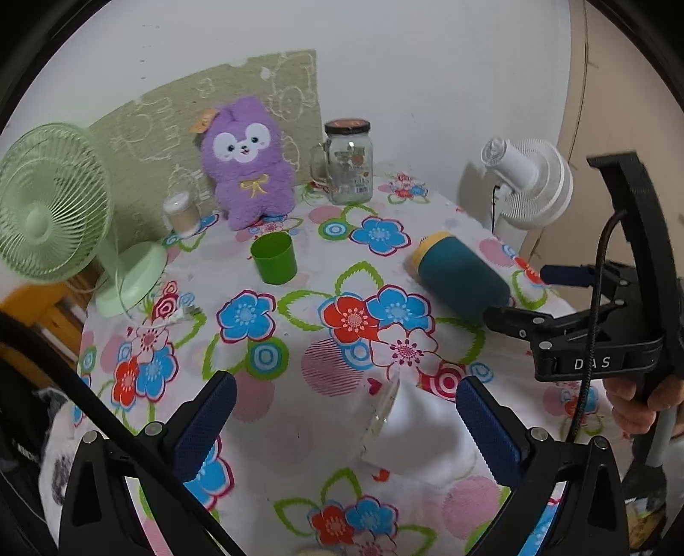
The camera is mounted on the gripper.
point (398, 265) depth (from camera)	13 inches
point (148, 408) depth (from camera)	8 inches
point (430, 161) depth (from camera)	25 inches
